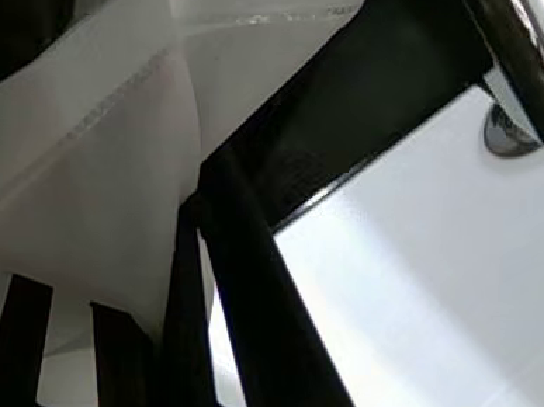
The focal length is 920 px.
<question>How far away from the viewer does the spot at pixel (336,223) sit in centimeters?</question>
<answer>50.0</answer>
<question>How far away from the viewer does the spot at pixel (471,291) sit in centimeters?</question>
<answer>58.6</answer>
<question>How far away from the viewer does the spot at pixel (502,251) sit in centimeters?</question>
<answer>57.2</answer>
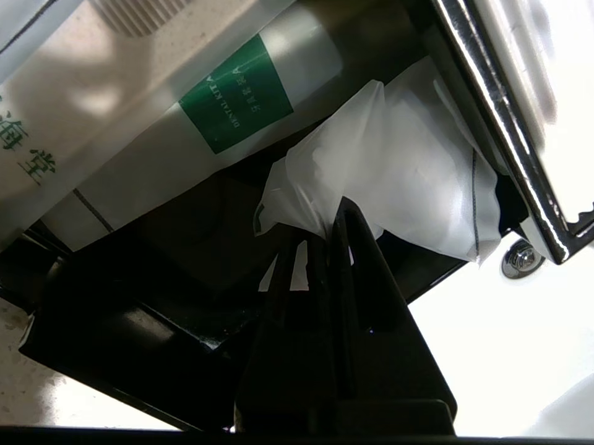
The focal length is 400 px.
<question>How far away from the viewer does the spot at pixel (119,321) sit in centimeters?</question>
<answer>14.3</answer>
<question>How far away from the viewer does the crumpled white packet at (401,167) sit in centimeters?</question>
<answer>12.8</answer>
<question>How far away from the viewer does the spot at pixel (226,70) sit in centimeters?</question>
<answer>11.0</answer>
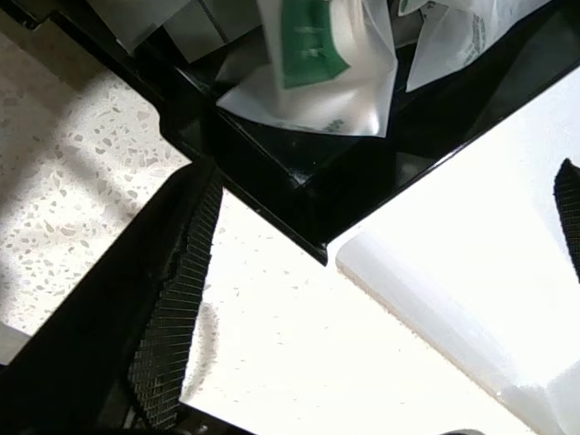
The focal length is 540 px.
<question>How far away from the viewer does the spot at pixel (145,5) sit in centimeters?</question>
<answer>16.9</answer>
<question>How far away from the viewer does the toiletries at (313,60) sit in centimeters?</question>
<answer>18.1</answer>
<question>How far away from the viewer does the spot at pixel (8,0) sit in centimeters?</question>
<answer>13.9</answer>
